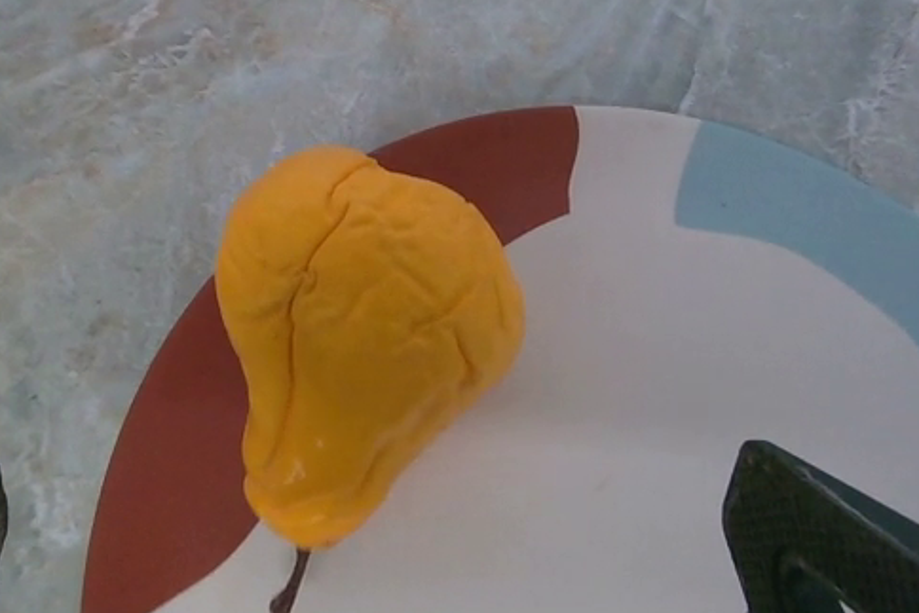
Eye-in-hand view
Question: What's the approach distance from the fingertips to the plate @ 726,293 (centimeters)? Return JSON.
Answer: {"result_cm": 9.9}

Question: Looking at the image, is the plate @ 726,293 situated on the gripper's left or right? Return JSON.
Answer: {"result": "right"}

